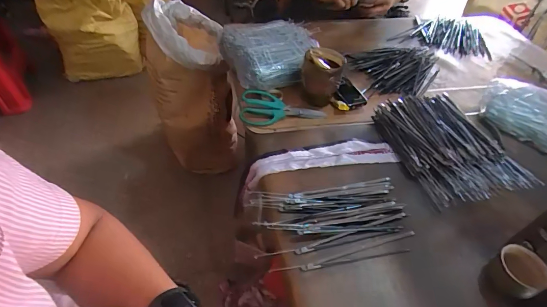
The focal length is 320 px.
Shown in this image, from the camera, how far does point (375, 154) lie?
637 millimetres

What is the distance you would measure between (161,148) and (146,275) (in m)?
1.126

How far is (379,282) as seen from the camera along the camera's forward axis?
18.31 inches

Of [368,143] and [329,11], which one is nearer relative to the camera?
[368,143]

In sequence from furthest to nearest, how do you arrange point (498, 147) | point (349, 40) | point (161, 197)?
point (161, 197) > point (349, 40) > point (498, 147)

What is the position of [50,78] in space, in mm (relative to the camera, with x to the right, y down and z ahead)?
(-1103, -371, 1584)

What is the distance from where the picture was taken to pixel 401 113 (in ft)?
2.270

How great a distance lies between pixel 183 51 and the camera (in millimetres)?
988

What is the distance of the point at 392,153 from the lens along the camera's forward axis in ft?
2.110

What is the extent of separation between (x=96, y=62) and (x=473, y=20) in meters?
1.611

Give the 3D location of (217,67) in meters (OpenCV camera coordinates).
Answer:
(-0.176, -0.273, 1.016)

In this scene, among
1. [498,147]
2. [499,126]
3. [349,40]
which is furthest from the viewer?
[349,40]

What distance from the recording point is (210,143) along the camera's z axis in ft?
4.068

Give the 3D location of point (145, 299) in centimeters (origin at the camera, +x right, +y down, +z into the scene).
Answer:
(-11.1, 12.5, 28.2)

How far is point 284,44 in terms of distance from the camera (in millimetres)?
754

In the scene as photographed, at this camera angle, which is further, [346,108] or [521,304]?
[346,108]

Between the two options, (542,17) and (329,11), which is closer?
(329,11)

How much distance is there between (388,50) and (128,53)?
3.982ft

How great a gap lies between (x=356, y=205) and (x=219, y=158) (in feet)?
2.815

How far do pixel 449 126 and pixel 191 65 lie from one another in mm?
738

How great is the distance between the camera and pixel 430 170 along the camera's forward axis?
58.9 cm

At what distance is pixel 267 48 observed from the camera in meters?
0.733

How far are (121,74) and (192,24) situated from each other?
0.650m
